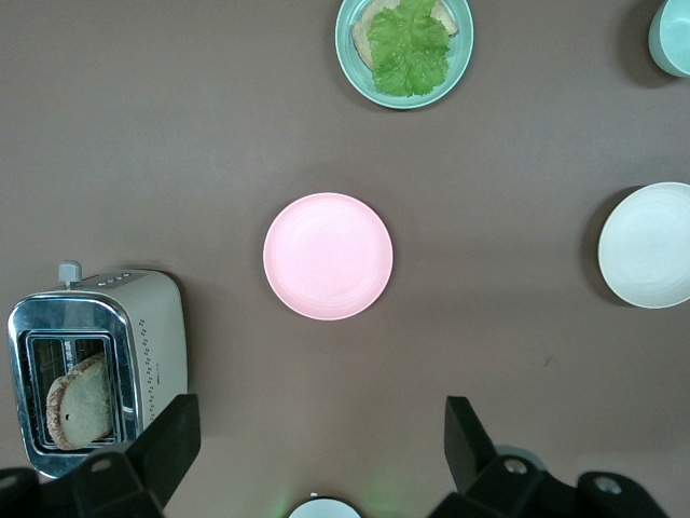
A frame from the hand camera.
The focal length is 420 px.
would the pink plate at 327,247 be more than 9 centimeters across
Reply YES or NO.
YES.
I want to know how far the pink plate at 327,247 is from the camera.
About 66.3 centimeters.
